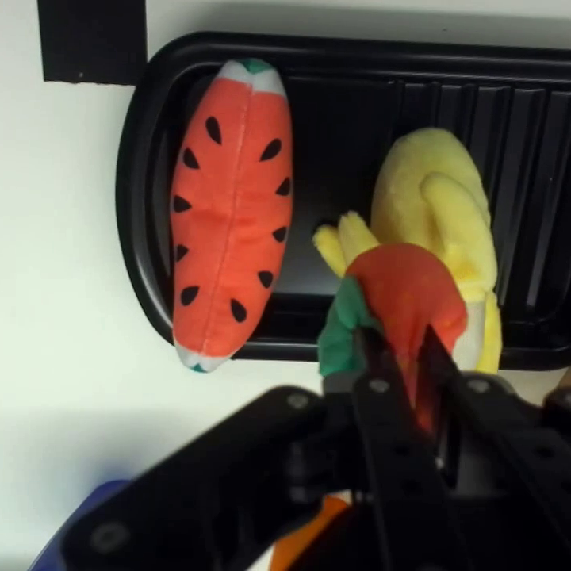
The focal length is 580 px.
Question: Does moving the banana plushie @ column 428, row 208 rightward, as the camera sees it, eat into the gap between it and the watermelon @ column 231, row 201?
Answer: No

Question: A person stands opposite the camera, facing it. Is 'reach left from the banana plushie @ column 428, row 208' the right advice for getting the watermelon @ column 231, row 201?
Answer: No

